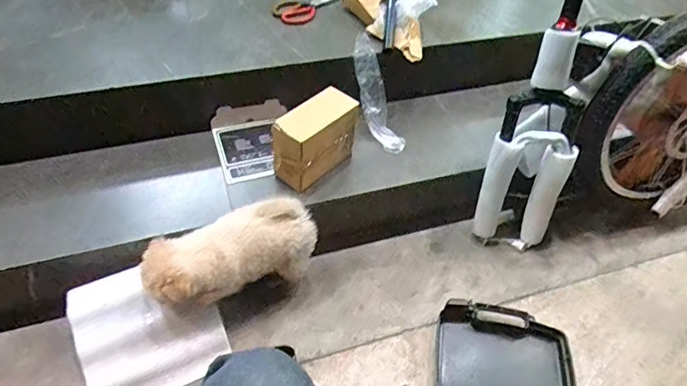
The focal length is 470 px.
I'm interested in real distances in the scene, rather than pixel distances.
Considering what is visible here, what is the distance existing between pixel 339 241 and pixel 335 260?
43 millimetres

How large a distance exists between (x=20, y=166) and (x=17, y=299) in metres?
0.28

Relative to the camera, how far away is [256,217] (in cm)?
88.6

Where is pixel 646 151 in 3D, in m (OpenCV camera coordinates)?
(0.675, -0.092, 1.051)

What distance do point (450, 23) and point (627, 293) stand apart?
768 mm

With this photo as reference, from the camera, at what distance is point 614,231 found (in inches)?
45.87

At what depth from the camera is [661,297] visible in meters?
1.05

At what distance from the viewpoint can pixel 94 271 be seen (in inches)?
36.89

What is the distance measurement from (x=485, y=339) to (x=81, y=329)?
77.4 centimetres

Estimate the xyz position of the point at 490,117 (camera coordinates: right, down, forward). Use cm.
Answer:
(35.7, -18.4, 114.9)

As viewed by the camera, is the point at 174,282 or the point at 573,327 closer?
the point at 174,282

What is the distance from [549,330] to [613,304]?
20.2 cm

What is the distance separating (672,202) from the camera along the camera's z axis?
110.7 centimetres

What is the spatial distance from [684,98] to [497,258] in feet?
1.68

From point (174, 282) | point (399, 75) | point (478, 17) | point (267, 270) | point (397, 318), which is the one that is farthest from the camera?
point (478, 17)

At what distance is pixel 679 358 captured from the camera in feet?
3.17

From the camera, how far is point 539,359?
93.4 centimetres

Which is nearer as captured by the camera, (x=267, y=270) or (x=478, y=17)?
(x=267, y=270)

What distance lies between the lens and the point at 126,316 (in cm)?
87.2

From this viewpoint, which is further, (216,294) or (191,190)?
(191,190)

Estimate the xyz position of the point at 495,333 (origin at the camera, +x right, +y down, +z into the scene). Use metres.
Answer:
(0.311, 0.289, 0.966)

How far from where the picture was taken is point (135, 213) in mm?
962

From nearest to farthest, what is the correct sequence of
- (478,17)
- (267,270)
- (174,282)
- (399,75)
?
(174,282)
(267,270)
(399,75)
(478,17)
